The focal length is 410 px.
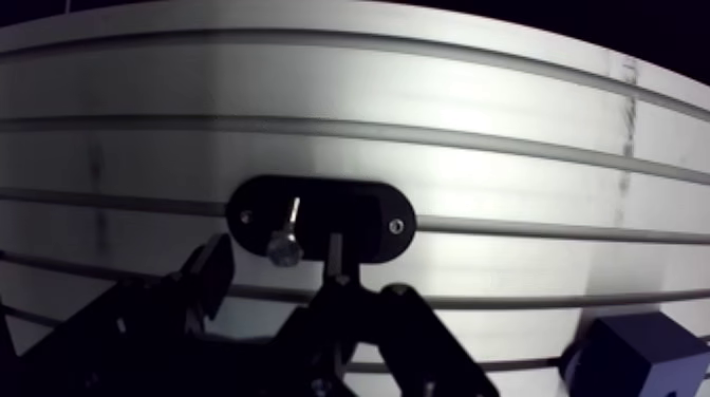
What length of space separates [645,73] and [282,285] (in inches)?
11.02

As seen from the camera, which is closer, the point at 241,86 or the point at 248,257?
the point at 241,86

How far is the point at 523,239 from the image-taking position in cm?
23.5

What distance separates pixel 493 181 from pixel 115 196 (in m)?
0.232

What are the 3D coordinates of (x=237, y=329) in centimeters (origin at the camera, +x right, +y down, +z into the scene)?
(-7.2, 7.6, 24.2)

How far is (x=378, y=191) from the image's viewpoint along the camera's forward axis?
0.712ft

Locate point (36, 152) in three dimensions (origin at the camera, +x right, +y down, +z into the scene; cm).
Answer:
(-21.4, -3.9, 21.2)

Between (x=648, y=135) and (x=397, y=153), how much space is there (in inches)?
7.13

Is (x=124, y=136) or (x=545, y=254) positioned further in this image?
(x=545, y=254)

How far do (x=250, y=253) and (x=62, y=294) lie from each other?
6.09 inches

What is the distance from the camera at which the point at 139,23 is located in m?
0.199

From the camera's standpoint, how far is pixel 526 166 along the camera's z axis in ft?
0.735

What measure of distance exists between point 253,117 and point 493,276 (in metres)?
0.172

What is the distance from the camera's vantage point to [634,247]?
0.239 metres

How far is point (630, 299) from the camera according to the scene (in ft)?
0.826

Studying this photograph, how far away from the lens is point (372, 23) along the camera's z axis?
0.672ft

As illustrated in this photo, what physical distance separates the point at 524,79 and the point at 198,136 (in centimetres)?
19.1

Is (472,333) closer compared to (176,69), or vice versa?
(176,69)

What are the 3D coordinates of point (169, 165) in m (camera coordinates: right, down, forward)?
(-0.105, -0.026, 0.218)

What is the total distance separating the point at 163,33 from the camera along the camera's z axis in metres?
0.205

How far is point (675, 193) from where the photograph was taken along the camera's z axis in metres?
0.231
